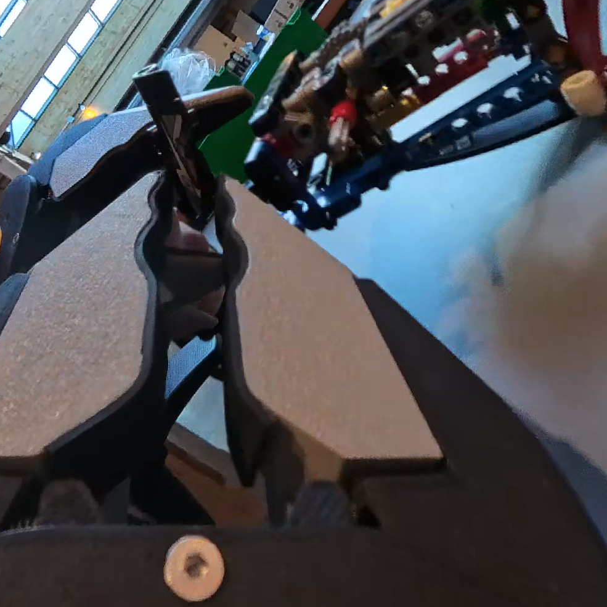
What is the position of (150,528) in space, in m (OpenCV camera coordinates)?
(-0.017, 0.024, 0.055)

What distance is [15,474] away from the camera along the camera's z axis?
60mm

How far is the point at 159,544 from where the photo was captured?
0.05m

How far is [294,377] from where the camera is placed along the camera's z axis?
0.08m

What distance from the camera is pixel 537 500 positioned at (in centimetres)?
7.2

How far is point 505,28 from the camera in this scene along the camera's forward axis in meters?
0.15

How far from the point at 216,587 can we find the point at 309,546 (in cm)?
1.0

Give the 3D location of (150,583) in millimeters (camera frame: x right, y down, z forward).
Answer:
(-16, 27, 51)

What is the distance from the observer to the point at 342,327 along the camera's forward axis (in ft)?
0.29

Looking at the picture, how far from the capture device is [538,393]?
0.14 m

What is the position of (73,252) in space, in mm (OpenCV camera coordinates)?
(-47, -10, 93)

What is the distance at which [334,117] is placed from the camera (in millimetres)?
163

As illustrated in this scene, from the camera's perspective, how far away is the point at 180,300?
0.14m
